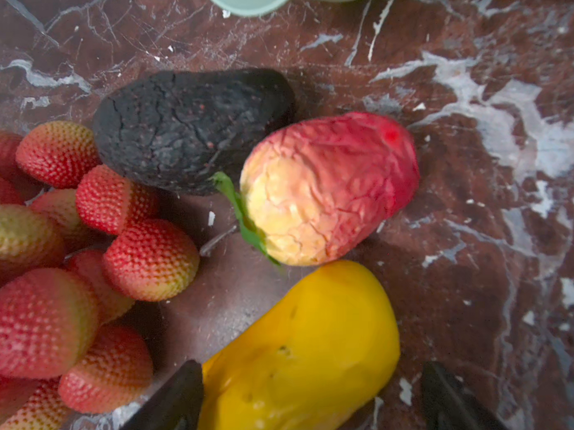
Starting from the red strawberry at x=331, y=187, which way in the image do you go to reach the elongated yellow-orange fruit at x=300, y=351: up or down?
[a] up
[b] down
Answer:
[b]
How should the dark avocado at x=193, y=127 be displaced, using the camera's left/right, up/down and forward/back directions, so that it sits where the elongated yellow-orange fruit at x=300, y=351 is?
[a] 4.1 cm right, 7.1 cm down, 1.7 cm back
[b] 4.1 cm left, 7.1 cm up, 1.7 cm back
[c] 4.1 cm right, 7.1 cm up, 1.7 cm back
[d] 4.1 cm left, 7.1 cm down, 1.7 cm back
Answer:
[a]
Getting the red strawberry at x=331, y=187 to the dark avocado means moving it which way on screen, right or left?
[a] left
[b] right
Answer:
[a]
